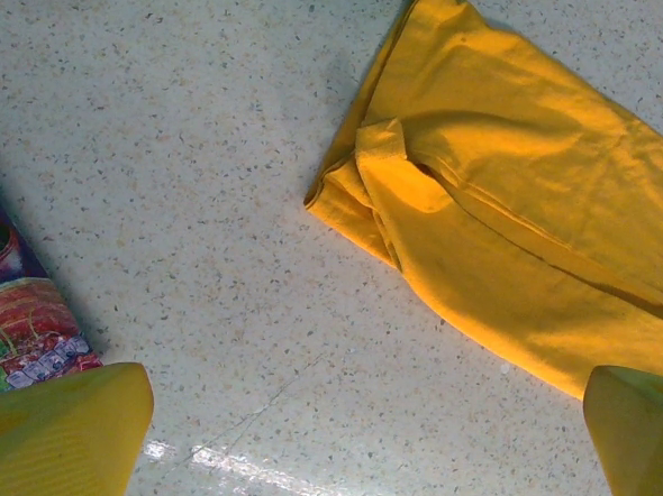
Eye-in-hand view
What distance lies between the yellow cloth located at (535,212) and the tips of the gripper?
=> Approx. 27.0 centimeters.
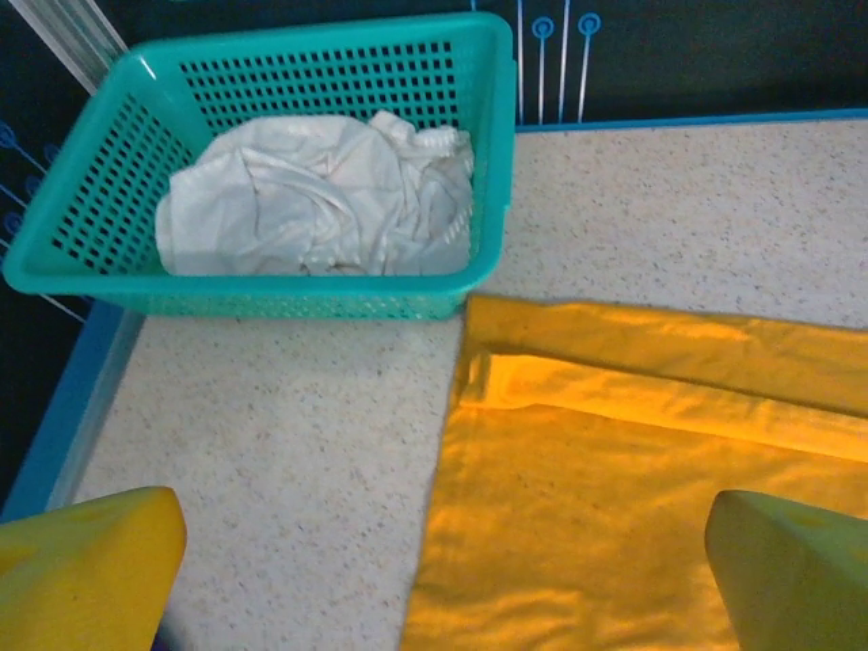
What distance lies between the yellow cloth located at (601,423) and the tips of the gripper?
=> Approx. 28.7 centimeters.
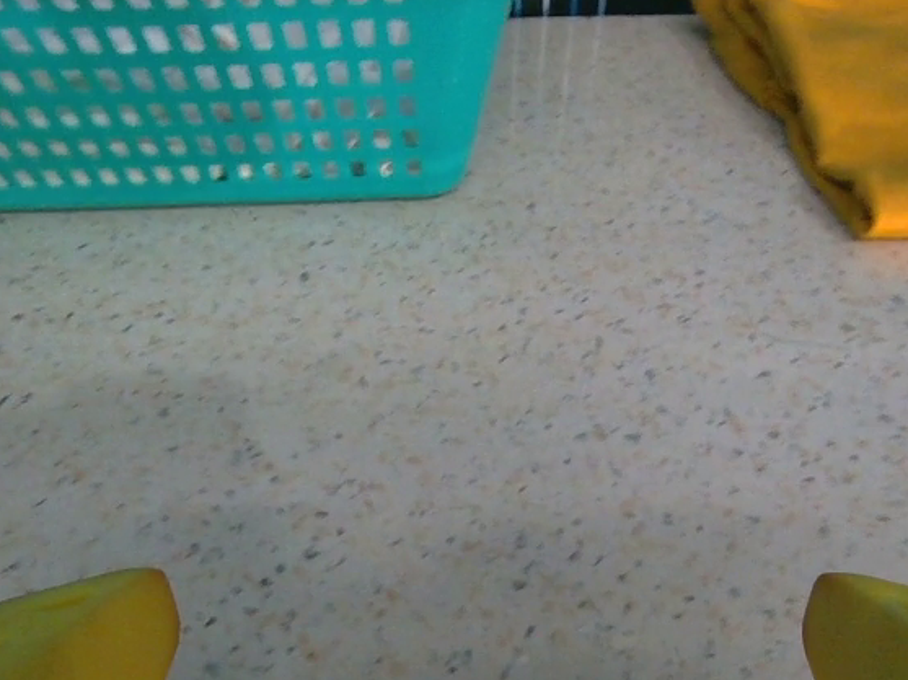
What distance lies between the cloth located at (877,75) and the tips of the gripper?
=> Approx. 30.7 centimeters.
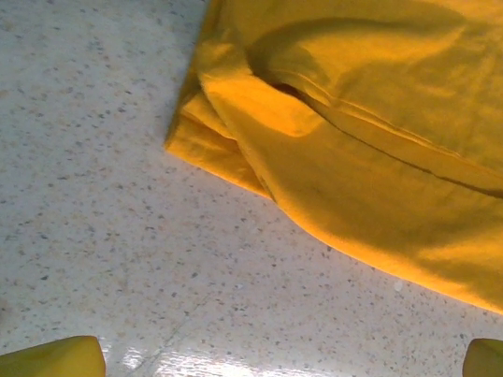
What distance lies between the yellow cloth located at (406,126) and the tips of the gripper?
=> Approx. 20.9 centimeters.
